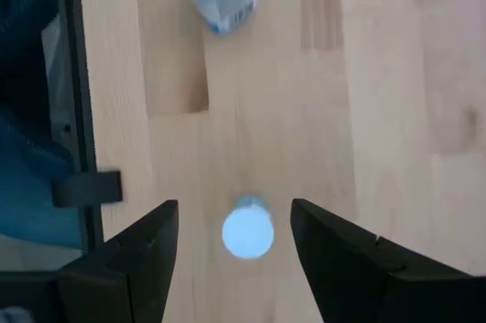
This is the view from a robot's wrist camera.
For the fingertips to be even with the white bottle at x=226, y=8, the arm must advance 10 cm.
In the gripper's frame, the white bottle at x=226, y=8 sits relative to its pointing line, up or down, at 8 cm up.
